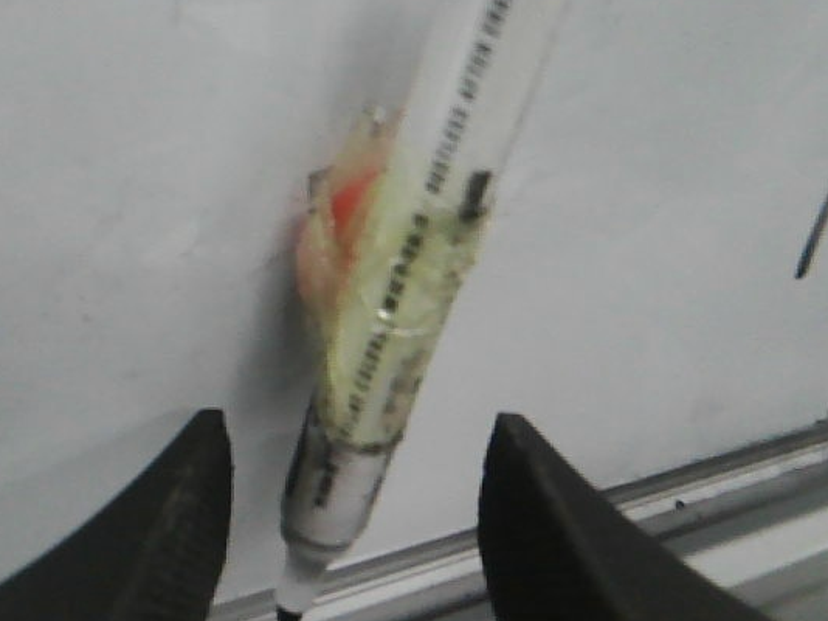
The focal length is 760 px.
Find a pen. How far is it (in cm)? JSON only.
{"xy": [400, 207], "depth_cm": 9.6}
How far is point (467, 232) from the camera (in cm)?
9.7
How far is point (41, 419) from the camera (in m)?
0.118
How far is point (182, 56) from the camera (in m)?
0.100
